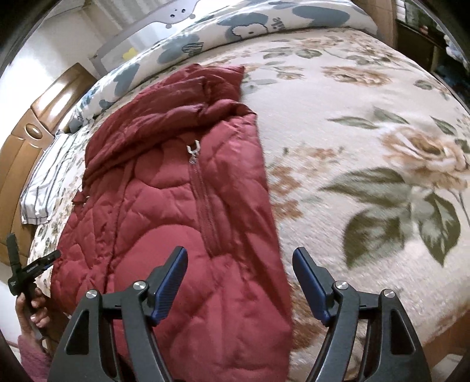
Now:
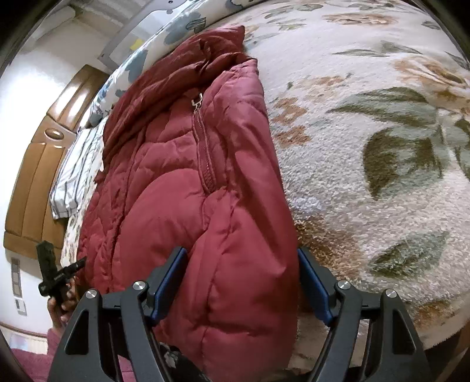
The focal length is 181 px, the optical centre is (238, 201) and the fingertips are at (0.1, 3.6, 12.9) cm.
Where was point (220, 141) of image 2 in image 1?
[225, 209]
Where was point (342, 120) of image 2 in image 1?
[330, 199]
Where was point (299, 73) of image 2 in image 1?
[295, 139]
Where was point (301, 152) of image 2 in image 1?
[293, 226]
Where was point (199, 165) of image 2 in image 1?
[200, 226]
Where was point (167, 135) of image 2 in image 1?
[163, 182]
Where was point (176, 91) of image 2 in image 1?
[172, 131]
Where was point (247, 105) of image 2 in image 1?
[256, 183]
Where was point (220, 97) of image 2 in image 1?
[225, 162]
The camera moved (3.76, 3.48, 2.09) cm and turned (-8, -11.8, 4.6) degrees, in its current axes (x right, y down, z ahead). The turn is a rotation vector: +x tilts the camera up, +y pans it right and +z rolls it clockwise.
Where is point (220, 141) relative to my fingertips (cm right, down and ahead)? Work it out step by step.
Same point in image 1: (225, 209)
Lens distortion: small
Without the rotation = (225, 209) rotated by (8, 11.8, -4.6) degrees = (262, 183)
Disparity in x = 262 − 220 = 42 px
Pixels from centre = 262 − 238 = 24 px
Depth = (focal length × move right − pixels from centre × move ahead) ÷ disparity = (181 × 3.76 − 24 × 2.09) ÷ 42 = (680.56 − 50.16) ÷ 42 = 630.4 ÷ 42 = 15.0 cm
Right of the camera ≈ -1.5 cm
Down from the camera ≈ -5.2 cm
Offset = (right, down, depth) − fingertips = (-1.5, -5.2, 15.0) − (0.1, 3.6, 12.9) = (-1.6, -8.8, 2.1) cm
Would closing now pinch that exact spot? no
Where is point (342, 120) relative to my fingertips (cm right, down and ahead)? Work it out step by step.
Same point in image 1: (330, 199)
Lens distortion: too large to triangulate
Depth by eye ≈ 12.1 cm
Right of the camera ≈ 8.6 cm
Down from the camera ≈ -6.8 cm
Offset = (right, down, depth) − fingertips = (8.6, -6.8, 12.1) − (0.1, 3.6, 12.9) = (8.5, -10.4, -0.8) cm
Would closing now pinch that exact spot? no
